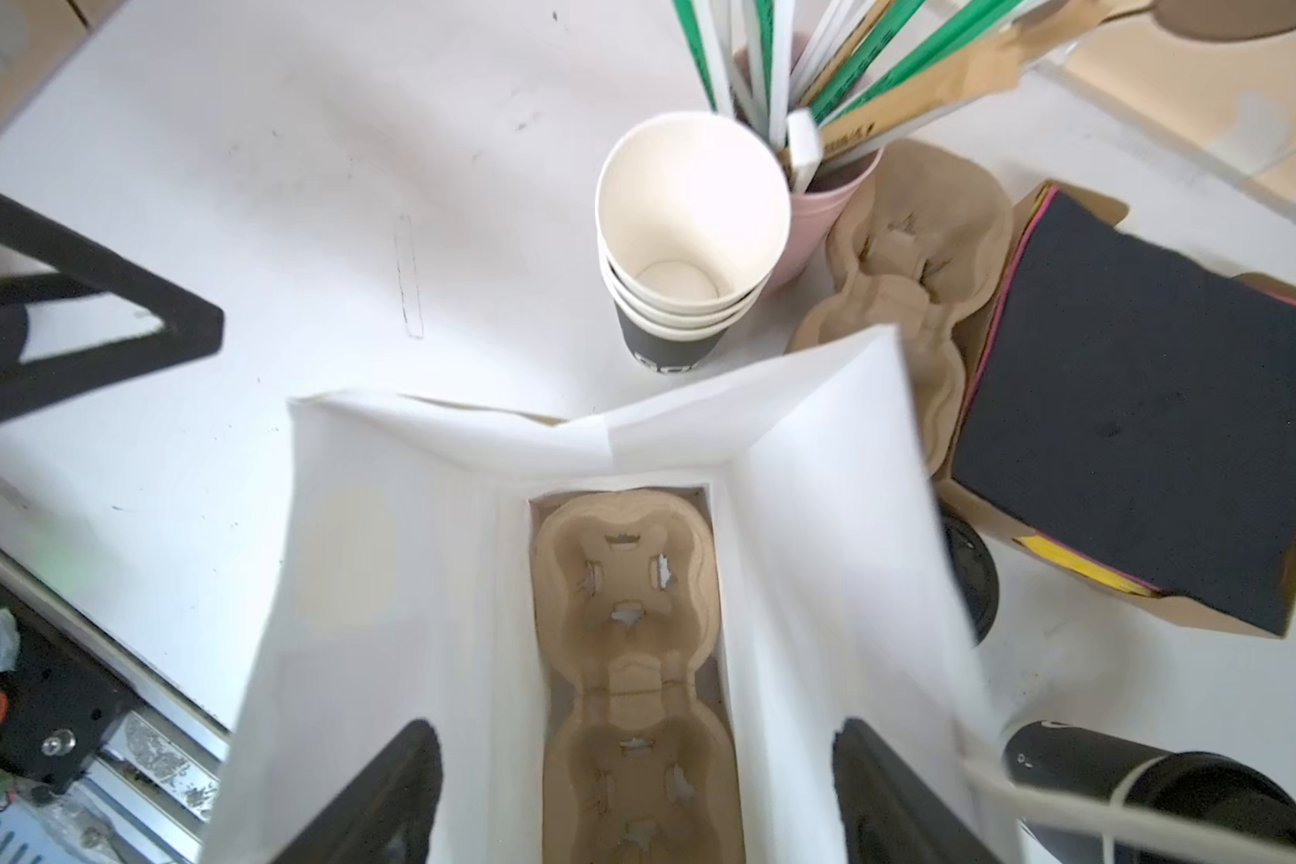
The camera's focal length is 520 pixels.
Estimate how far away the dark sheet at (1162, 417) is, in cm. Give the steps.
Real size ≈ 20.1 cm
Opposite edges: (1097, 560), (1227, 279)
Size in the image = √((1227 − 1097)² + (560 − 279)²) = 310 px
Depth = focal length × real size / size in the image = 520 × 20.1 / 310 = 33.7 cm
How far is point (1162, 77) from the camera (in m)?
0.408
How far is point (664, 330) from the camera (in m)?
0.274
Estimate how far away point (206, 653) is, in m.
0.330
